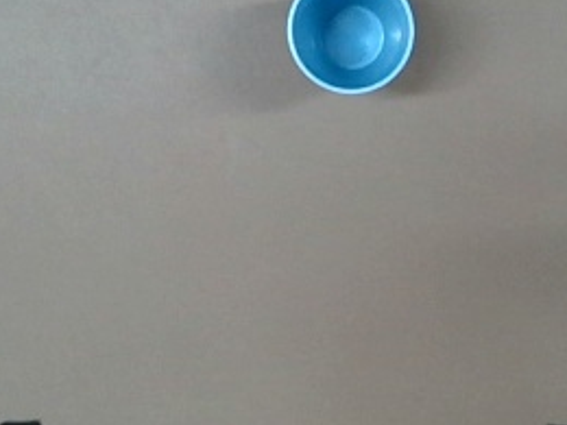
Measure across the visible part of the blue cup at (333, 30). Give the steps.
Actual size ≈ 8.4 cm
Endpoints: (288, 30), (413, 30)
Size in pixels = 413 - 288 = 125 px
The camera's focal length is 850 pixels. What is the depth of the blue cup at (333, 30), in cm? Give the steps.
Distance from the camera = focal length · actual size / size in pixels = 850 · 8.4 / 125 = 57.1 cm
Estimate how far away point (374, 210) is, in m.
0.638
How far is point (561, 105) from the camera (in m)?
0.630
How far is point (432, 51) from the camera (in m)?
0.626
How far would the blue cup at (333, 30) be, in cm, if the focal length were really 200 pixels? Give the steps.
Distance from the camera = focal length · actual size / size in pixels = 200 · 8.4 / 125 = 13.4 cm
